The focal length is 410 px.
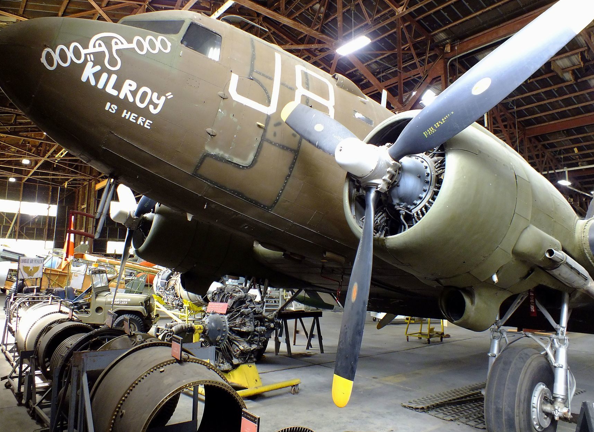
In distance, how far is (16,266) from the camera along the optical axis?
22.2 metres

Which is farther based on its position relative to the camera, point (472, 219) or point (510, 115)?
point (510, 115)

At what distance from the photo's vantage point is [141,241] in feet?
26.0

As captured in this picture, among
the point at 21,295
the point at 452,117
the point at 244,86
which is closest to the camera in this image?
the point at 452,117

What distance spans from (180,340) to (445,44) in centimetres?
1301

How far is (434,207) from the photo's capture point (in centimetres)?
394

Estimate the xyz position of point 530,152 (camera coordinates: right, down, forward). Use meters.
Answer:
(11.76, -3.19, 20.39)

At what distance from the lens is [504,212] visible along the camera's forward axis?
4.29 meters

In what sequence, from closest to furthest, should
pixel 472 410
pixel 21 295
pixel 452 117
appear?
pixel 452 117 → pixel 472 410 → pixel 21 295

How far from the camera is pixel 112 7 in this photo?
12.6m

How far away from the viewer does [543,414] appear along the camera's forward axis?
4.78 metres

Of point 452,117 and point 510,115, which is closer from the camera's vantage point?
point 452,117

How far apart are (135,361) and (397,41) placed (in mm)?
11874

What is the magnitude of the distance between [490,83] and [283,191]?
245cm

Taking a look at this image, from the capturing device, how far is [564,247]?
5370 mm

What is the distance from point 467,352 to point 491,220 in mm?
8619

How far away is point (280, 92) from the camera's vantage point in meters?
4.96

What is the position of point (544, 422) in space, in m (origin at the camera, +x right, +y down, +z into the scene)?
(2.92, 2.43, 4.76)

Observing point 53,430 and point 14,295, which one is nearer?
point 53,430

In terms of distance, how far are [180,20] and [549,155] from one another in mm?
22676

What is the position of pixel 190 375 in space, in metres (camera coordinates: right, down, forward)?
(-0.91, 1.37, 3.59)

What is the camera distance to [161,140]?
423 cm

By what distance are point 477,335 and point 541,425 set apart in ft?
39.3
